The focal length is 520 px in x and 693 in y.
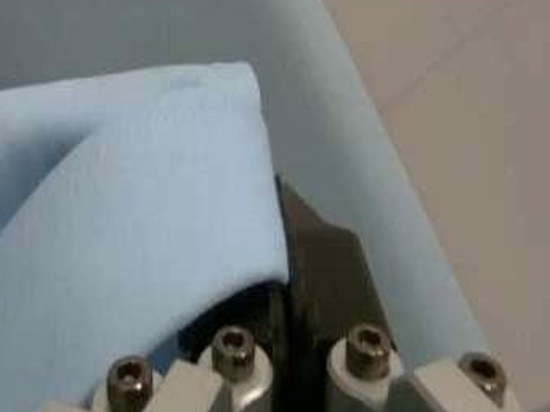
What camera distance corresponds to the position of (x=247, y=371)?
0.091 meters

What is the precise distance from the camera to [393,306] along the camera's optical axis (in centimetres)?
50.9

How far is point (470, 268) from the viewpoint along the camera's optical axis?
1.685 ft

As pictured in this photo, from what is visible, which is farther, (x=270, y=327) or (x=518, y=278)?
(x=518, y=278)

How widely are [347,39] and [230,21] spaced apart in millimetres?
123

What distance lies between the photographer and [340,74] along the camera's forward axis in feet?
1.776

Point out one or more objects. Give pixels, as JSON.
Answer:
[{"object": "shirt", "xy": [29, 286]}]

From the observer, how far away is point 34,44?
616 mm

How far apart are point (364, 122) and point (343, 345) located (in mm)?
452

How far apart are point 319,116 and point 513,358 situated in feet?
0.820

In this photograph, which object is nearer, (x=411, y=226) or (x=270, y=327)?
(x=270, y=327)

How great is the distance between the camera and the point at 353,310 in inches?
4.09

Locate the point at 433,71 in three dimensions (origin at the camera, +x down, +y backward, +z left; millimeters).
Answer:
(-97, -526, -152)

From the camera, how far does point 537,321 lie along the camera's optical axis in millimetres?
500

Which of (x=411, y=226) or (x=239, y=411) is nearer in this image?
(x=239, y=411)

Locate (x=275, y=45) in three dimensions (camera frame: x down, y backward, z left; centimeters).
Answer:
(-12.5, -55.0, 0.2)

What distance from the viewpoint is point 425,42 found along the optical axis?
1.730 ft

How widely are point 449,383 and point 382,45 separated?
48.6cm
